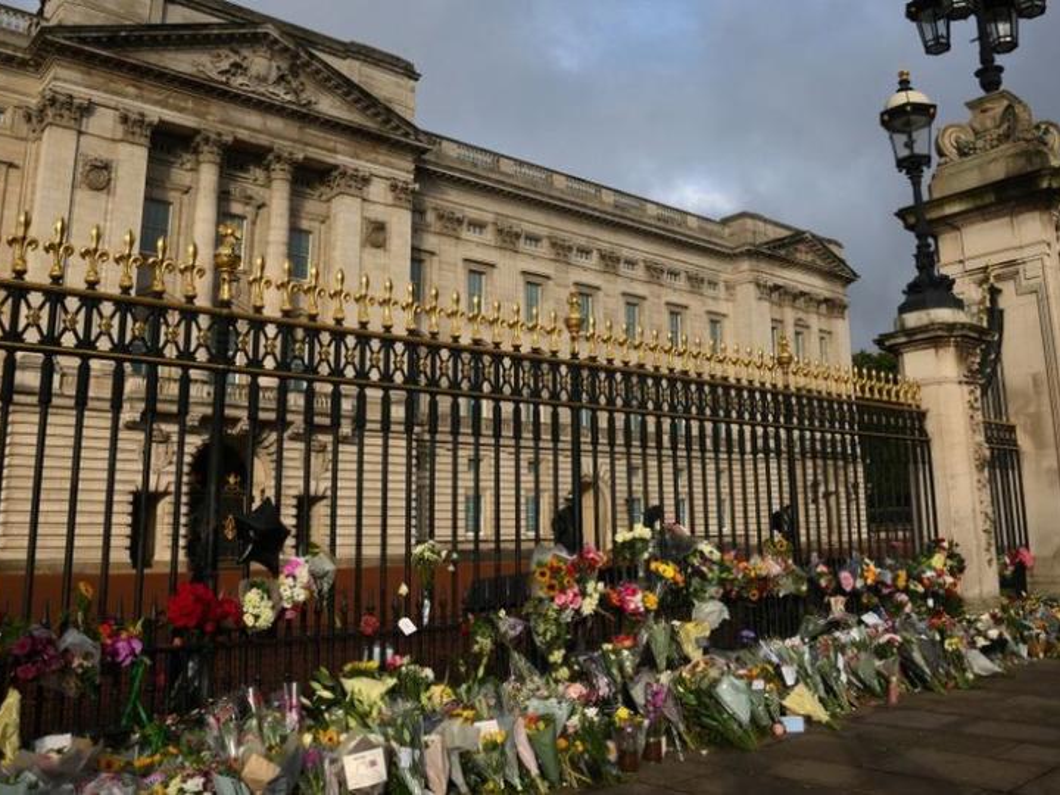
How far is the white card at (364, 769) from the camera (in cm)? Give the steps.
Edge pixels: (342, 773), (387, 765)
True size: about 20.0 cm
Size in the image = sqrt((387 - 342)^2 + (773 - 765)^2) = 46 px
Focal length: about 870 px
Distance from the camera = focal length * true size / size in the image = 870 * 20.0 / 46 = 378.3 cm
